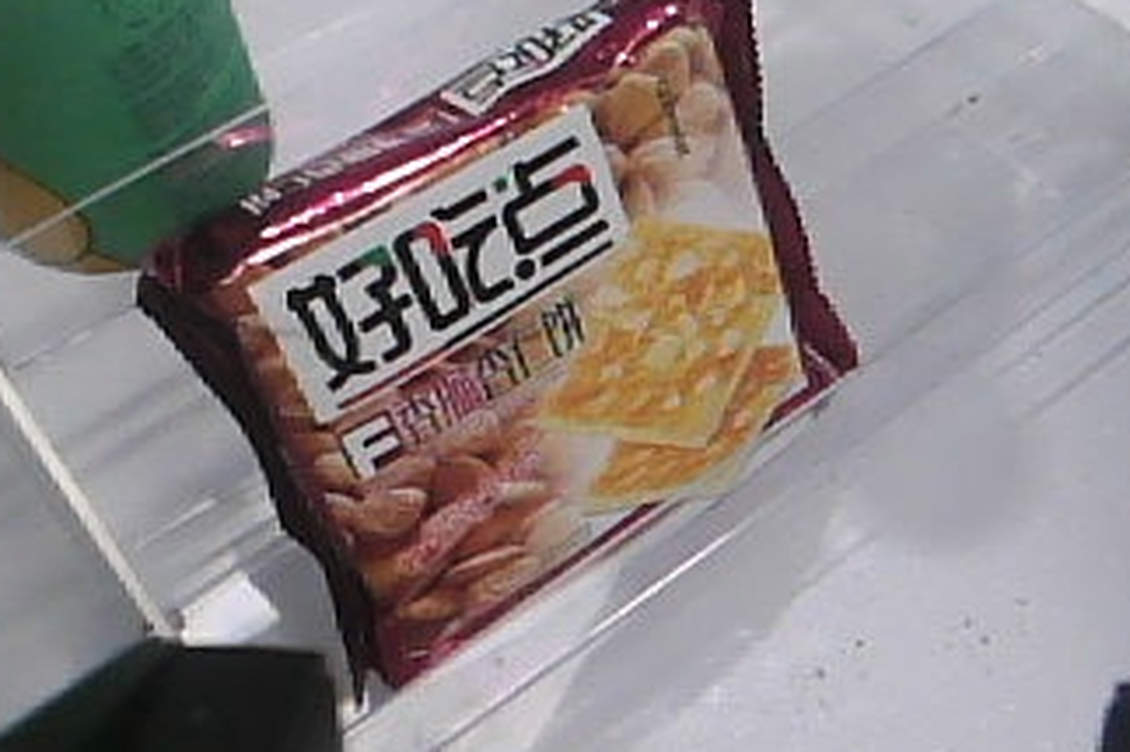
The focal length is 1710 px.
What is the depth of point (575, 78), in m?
0.356
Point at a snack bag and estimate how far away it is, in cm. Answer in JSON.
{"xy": [519, 323], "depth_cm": 36.3}
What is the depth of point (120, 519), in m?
0.447
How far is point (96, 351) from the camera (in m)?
0.481
